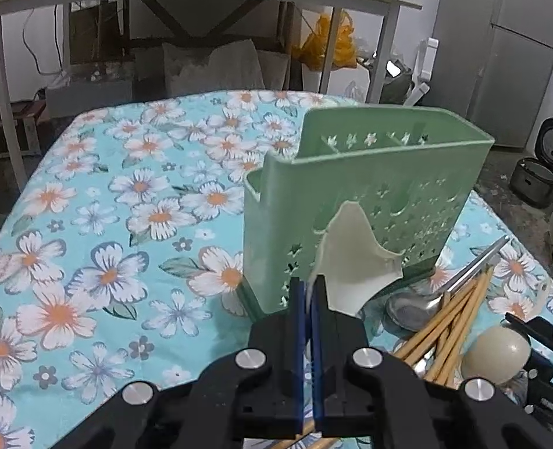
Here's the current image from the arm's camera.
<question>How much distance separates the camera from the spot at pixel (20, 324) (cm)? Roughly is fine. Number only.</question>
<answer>21</answer>
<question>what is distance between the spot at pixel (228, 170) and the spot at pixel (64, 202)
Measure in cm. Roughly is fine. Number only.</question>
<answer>19</answer>
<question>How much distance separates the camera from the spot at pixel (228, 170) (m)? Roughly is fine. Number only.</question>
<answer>0.41</answer>
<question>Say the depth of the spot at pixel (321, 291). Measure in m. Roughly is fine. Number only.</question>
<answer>0.11</answer>
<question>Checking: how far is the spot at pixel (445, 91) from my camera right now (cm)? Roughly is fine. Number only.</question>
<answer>190</answer>
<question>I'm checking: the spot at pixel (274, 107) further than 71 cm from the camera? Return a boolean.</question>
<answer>False</answer>
